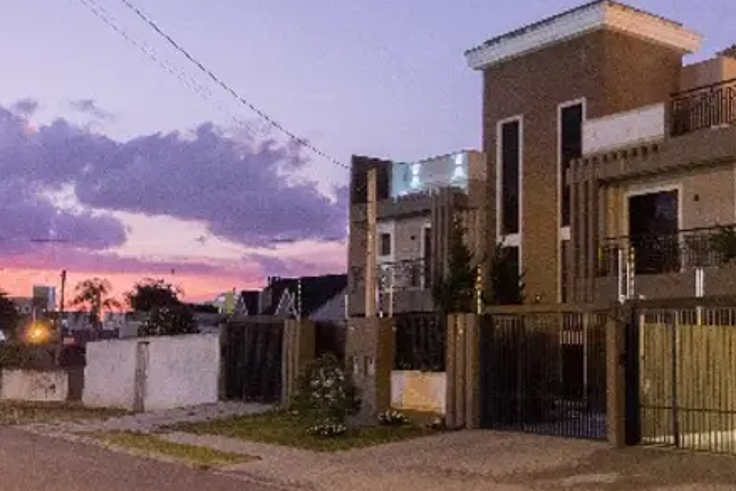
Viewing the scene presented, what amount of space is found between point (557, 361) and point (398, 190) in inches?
619

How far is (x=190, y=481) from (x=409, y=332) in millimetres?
7863

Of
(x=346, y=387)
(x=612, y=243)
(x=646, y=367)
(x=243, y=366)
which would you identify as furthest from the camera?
(x=243, y=366)

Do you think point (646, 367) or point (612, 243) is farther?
point (612, 243)

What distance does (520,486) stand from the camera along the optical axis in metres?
13.3

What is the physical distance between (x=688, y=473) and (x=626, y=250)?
10234mm

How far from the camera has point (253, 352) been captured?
28728 mm

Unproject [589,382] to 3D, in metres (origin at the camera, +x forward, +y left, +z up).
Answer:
(18.42, -4.09, -2.54)

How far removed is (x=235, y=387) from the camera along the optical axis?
2928 centimetres

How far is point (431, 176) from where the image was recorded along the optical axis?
32112mm

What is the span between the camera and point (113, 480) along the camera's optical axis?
50.7ft

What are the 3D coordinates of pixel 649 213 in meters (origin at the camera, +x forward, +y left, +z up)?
(24.99, -7.12, 0.80)

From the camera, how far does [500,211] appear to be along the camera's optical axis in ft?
97.8

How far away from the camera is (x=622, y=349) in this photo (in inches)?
633

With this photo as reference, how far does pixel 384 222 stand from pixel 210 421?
425 inches

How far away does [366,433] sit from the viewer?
20.2m

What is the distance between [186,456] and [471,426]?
5260mm

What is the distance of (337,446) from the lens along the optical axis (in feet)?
61.3

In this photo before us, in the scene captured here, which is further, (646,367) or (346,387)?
(346,387)

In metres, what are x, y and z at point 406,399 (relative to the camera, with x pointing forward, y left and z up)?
(21.29, -0.84, -3.21)

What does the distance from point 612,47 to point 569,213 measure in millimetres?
4615

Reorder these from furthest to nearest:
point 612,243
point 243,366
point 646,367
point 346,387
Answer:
point 243,366, point 612,243, point 346,387, point 646,367
